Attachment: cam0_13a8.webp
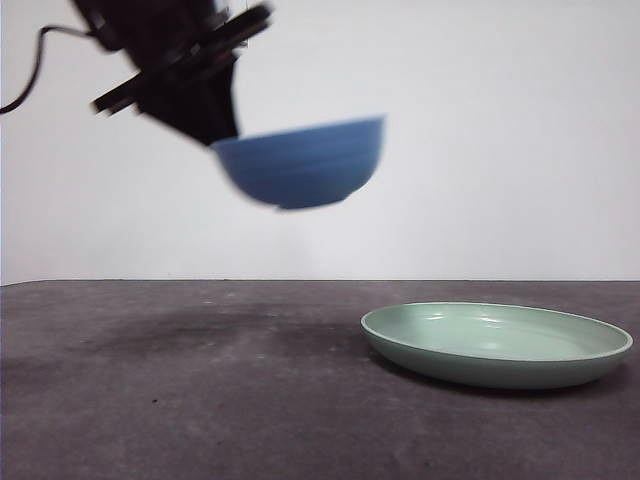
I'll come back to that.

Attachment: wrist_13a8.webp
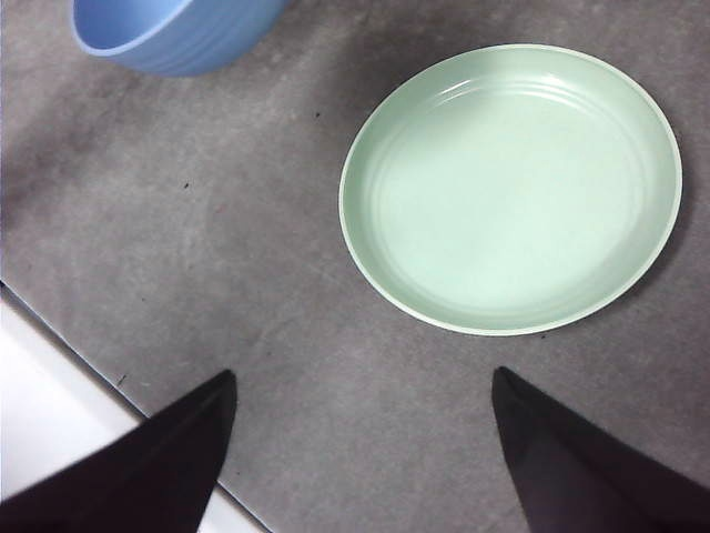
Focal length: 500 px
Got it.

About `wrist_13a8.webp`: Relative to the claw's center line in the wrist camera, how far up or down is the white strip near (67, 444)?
Down: 6.8 inches.
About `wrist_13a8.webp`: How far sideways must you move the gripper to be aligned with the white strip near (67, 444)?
Left: 8.1 inches.
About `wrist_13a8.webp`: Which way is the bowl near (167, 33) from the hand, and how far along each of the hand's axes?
Left: 3.7 inches, up: 3.5 inches, forward: 6.1 inches.
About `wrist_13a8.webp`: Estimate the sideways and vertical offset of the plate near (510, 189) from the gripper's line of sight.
Right: 3.8 inches, up: 0.0 inches.
